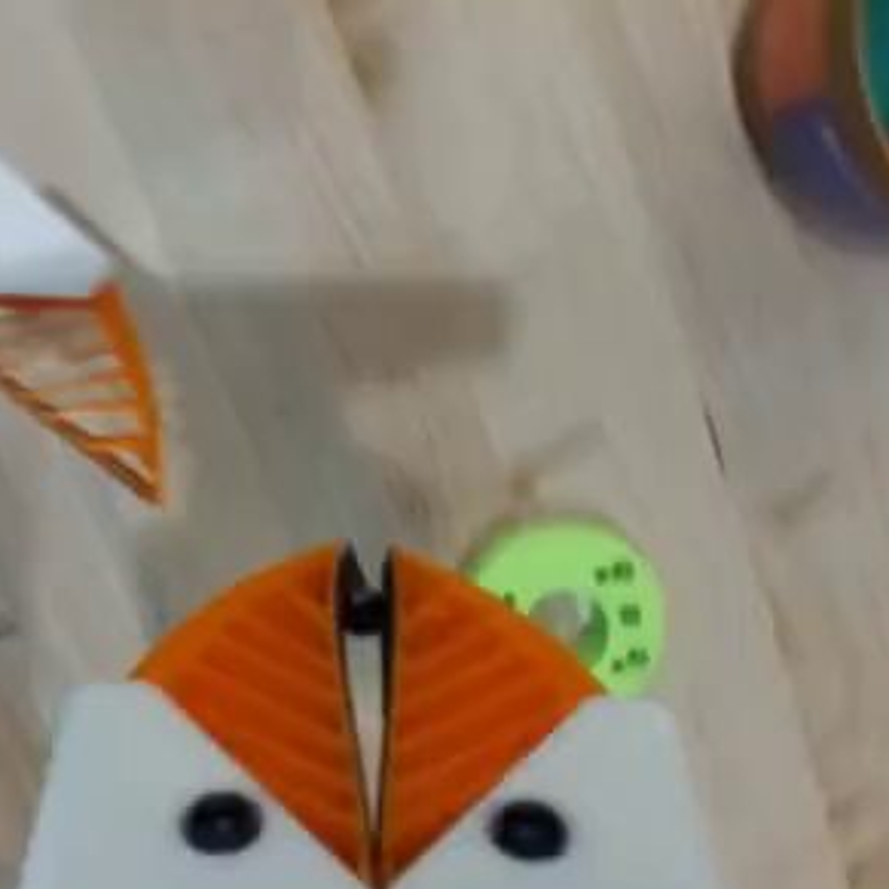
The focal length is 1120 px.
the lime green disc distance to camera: 45.6 centimeters
